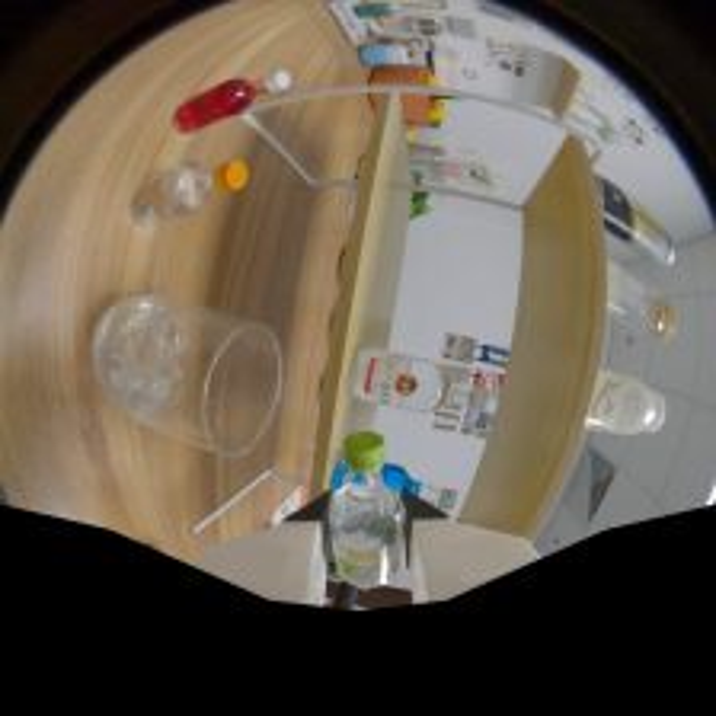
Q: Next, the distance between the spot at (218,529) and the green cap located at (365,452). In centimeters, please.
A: around 35.1 cm
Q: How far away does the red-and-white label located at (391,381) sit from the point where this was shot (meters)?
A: around 0.181 m
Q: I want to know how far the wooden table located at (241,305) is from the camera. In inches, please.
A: around 11.7 in
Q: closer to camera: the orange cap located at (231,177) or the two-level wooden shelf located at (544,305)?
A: the orange cap
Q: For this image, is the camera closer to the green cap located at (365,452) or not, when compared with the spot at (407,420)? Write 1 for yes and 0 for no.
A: 1
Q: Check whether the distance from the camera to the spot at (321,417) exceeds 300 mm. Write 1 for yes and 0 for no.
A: 0
